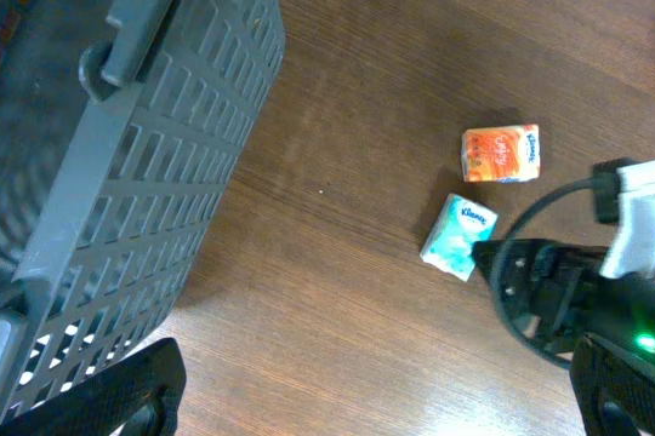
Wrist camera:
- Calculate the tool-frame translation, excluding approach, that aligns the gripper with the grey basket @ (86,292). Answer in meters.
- 0.162 m left and 0.059 m down
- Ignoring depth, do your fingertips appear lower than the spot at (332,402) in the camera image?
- no
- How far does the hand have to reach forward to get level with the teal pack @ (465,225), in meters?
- approx. 0.278 m
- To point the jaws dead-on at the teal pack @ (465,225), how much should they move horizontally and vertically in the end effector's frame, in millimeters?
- 84 mm right and 106 mm down
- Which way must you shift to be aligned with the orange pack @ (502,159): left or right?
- right
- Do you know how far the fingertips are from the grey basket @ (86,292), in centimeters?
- approx. 20.2 cm
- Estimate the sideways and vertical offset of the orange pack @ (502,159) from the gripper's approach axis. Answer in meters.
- 0.122 m right and 0.048 m down
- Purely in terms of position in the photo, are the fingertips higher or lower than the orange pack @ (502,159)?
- lower
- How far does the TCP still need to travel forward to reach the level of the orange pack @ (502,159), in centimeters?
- approx. 31.2 cm
